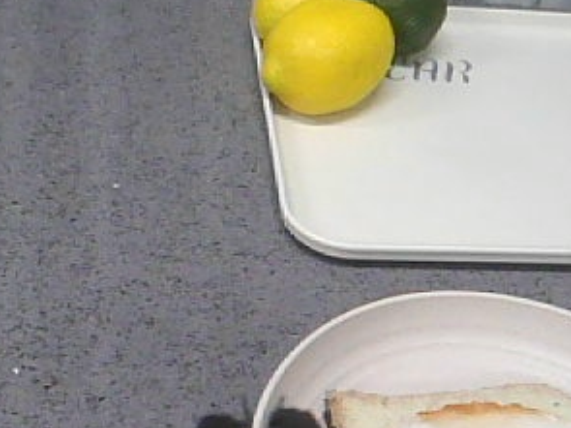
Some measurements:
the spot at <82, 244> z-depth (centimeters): 44.6
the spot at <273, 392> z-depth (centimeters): 35.4
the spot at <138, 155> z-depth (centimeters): 50.9
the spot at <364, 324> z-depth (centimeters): 39.6
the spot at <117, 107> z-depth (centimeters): 54.4
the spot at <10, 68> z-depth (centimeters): 56.2
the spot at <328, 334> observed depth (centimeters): 38.3
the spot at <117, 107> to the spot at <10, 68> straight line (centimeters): 7.3
